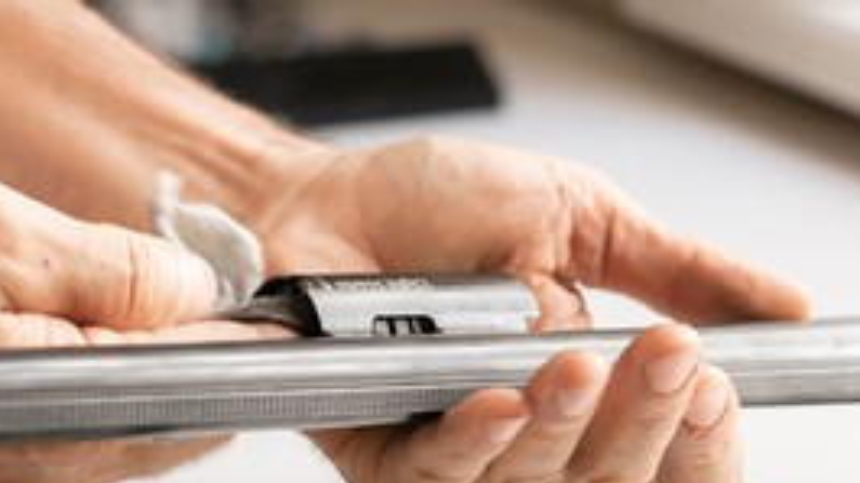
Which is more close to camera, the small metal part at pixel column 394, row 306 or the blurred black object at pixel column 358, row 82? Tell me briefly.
It's the small metal part.
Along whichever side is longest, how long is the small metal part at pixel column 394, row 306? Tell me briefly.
Best guess, 8.5 cm.
